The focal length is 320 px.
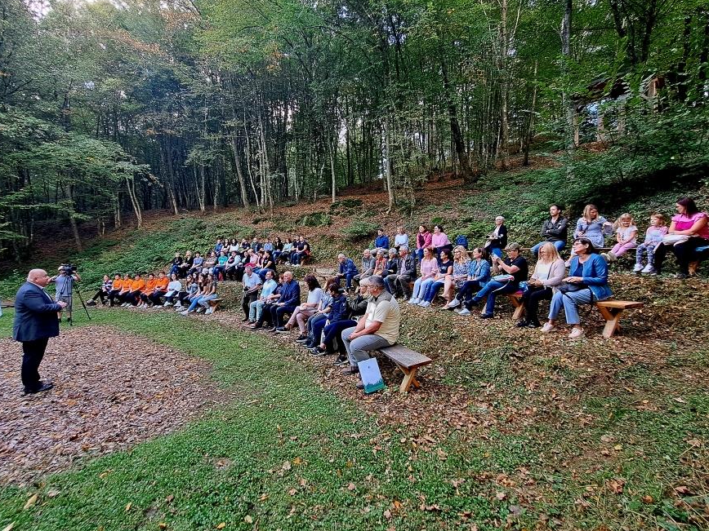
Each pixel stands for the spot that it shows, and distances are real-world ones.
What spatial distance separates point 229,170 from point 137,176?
22.1ft

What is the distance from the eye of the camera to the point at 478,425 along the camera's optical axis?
11.3 ft

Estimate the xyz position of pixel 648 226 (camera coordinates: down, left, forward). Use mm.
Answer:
(-746, -5466, 6165)

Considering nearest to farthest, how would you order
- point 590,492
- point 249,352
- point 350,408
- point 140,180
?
point 590,492, point 350,408, point 249,352, point 140,180

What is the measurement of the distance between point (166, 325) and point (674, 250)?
1036cm

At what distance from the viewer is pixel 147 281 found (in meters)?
11.4

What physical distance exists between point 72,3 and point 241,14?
40.5 feet

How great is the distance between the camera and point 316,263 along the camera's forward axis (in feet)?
38.3

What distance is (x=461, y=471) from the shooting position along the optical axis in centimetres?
284

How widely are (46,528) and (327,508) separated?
6.55 feet

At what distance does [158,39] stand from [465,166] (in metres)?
18.8

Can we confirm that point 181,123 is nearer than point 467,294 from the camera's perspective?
No

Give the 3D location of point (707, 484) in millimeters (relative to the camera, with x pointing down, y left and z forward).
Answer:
(1478, -2392, 2328)

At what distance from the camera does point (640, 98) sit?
634 cm

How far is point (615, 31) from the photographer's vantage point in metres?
11.6

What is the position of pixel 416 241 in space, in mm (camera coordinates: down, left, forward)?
(-640, -1615, 8505)

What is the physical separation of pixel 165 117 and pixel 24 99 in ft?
20.5

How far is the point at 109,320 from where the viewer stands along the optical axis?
9123mm

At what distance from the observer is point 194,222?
18881 millimetres

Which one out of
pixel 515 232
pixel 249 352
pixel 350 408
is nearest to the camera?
pixel 350 408

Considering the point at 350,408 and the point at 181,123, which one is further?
the point at 181,123

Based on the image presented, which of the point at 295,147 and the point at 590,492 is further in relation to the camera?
the point at 295,147

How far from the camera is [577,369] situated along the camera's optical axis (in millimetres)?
3912
